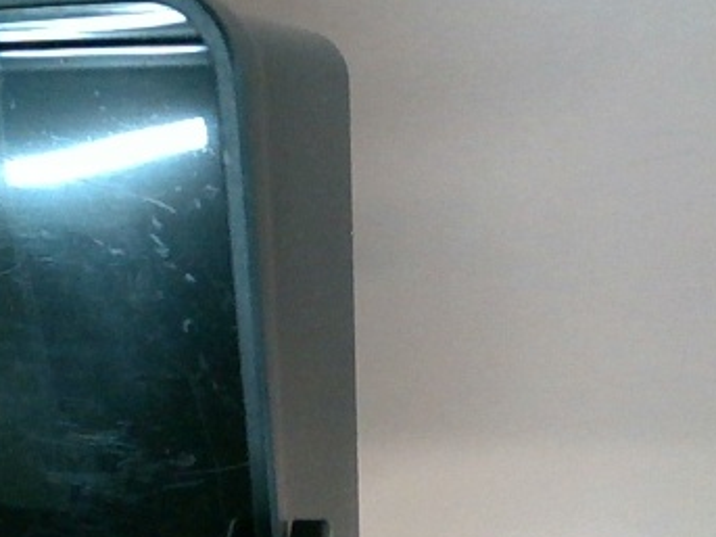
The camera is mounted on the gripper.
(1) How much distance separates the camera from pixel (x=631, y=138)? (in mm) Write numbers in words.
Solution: Three hundred sixty-two millimetres.
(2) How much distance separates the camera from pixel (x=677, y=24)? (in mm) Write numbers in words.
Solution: Three hundred forty millimetres.
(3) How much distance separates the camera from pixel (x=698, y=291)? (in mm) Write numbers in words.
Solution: Three hundred ninety millimetres.
